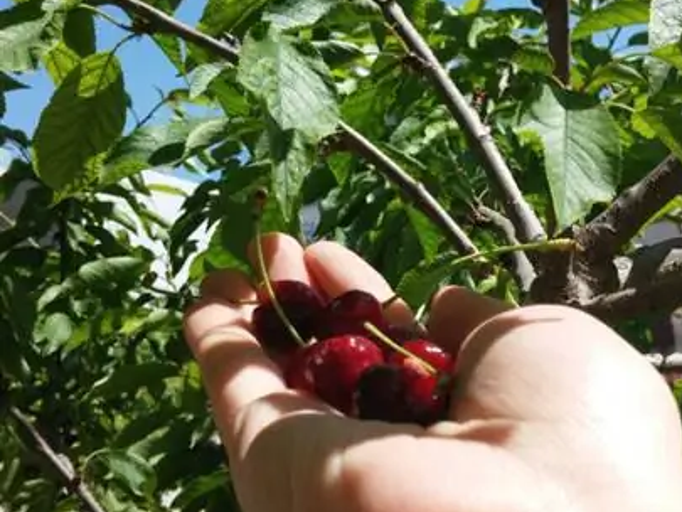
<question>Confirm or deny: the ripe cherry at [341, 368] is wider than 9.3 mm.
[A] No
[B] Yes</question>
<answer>B</answer>
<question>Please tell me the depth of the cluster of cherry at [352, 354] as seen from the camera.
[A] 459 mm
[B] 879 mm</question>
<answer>A</answer>
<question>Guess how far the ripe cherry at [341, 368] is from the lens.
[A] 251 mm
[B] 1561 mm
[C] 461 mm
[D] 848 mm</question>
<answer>C</answer>
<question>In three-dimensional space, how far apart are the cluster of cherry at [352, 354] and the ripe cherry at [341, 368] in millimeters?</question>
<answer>6 mm.</answer>
